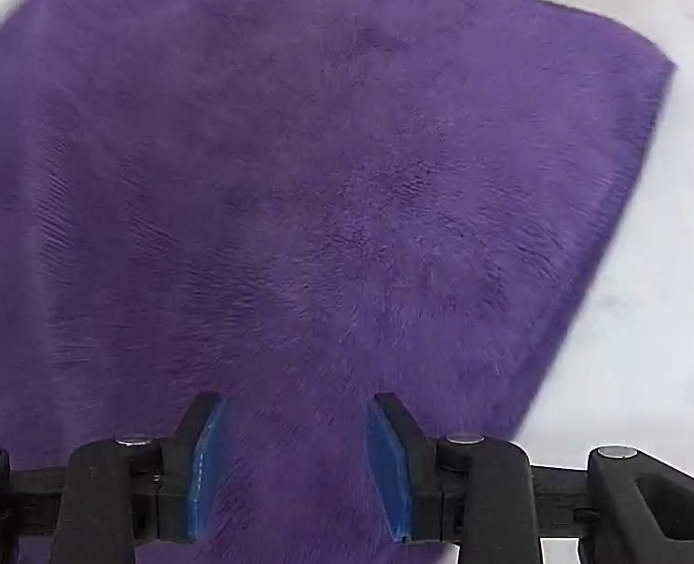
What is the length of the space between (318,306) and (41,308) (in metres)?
0.105

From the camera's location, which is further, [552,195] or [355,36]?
[355,36]

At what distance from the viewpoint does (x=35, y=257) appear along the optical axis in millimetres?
254

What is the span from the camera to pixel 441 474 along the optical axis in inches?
3.83

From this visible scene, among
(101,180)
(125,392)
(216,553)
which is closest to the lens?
(216,553)

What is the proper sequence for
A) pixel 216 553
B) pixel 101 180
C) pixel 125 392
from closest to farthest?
pixel 216 553, pixel 125 392, pixel 101 180

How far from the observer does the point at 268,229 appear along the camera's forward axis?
0.242 metres

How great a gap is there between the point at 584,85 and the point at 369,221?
102mm

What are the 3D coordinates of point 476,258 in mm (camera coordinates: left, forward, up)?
(-42, 227, 7)

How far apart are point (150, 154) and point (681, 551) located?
0.811 feet

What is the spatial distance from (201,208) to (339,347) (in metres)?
0.078

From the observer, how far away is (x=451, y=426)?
0.203 meters

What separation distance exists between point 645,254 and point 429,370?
0.087 m

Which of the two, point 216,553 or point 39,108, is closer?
point 216,553

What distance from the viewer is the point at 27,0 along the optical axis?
0.346m

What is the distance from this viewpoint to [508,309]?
218mm

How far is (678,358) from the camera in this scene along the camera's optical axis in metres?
0.207

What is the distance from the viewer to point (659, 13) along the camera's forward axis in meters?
0.278

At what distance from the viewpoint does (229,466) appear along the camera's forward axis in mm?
204

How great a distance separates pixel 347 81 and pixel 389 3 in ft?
0.176

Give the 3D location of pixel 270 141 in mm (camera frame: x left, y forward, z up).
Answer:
(29, 262, 54)

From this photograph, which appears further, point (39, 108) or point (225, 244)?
point (39, 108)

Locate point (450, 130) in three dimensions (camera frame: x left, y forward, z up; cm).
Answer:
(-3.9, 25.3, 5.6)
